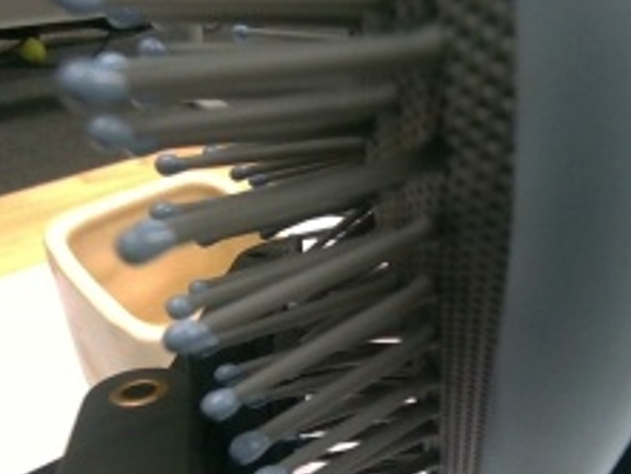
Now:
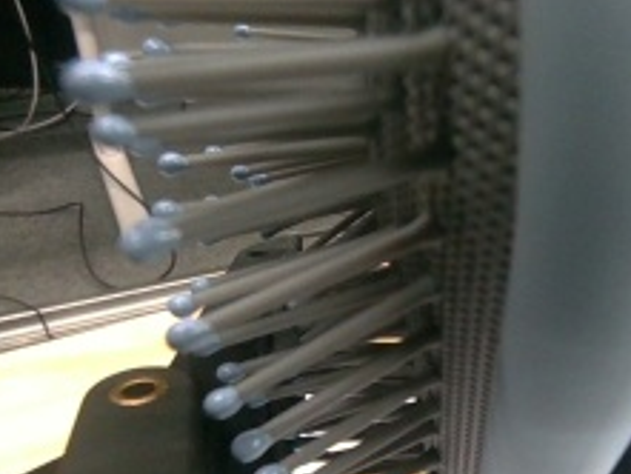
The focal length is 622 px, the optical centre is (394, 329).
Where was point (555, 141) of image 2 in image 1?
on the gripper
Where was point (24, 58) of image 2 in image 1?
out of view
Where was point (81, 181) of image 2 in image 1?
out of view
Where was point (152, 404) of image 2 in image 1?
on the gripper
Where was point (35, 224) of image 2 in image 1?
out of view
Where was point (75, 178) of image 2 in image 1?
out of view
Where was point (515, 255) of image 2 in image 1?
on the gripper
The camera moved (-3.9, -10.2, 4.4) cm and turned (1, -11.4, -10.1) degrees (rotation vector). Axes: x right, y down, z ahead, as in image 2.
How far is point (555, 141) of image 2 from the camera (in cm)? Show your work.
Match in image 1: it moves with the camera, so can't triangulate
Estimated depth ≈ 4.6 cm
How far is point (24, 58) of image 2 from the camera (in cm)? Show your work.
Match in image 1: out of view, so can't triangulate
Estimated depth ≈ 141.4 cm
